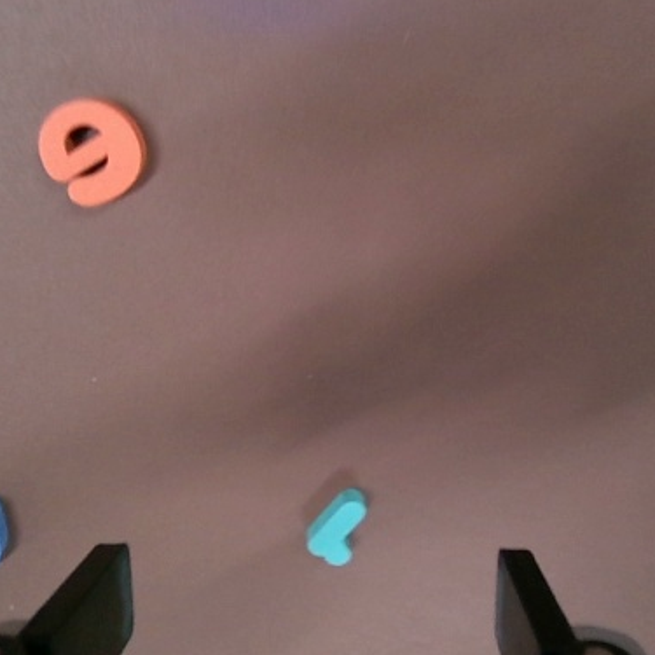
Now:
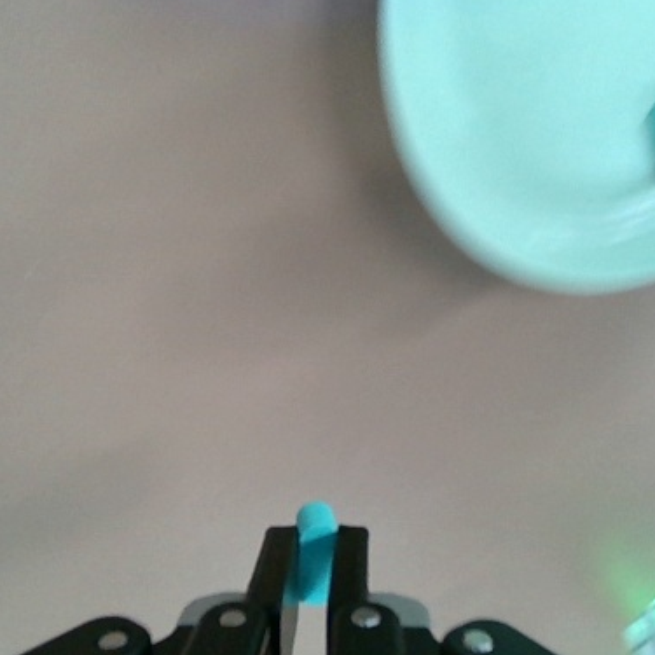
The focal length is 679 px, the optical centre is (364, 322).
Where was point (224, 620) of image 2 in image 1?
on the gripper
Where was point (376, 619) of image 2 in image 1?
on the gripper
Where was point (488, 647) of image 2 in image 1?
on the gripper
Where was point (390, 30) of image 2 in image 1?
out of view
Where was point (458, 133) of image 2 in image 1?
out of view
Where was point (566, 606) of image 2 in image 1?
out of view
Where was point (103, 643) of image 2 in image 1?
on the gripper
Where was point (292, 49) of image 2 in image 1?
out of view
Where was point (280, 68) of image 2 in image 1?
out of view
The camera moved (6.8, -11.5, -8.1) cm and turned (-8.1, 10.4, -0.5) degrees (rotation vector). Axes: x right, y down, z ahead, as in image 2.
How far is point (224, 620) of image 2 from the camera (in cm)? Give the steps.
In image 1: it moves with the camera, so can't triangulate
Depth by eye ≈ 11.6 cm
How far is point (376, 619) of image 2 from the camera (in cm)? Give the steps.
In image 1: it moves with the camera, so can't triangulate
Depth by eye ≈ 11.7 cm
